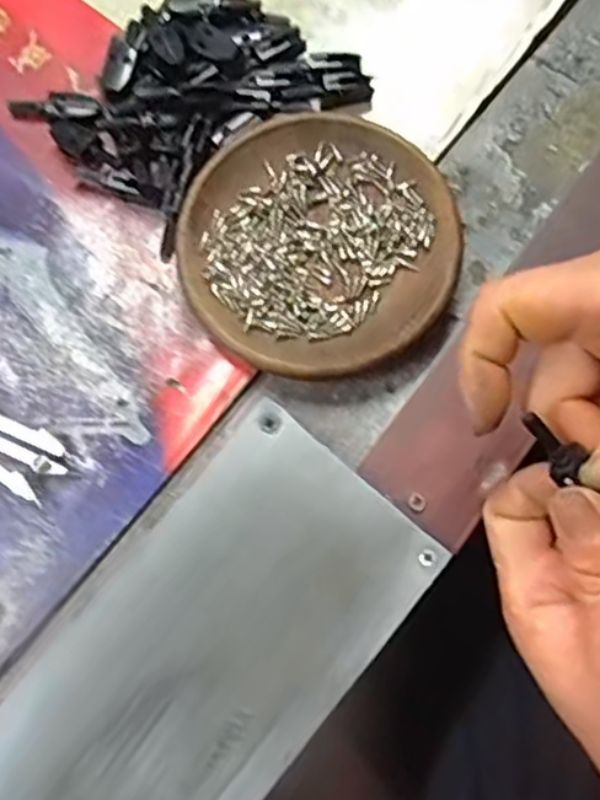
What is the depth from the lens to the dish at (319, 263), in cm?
32.4
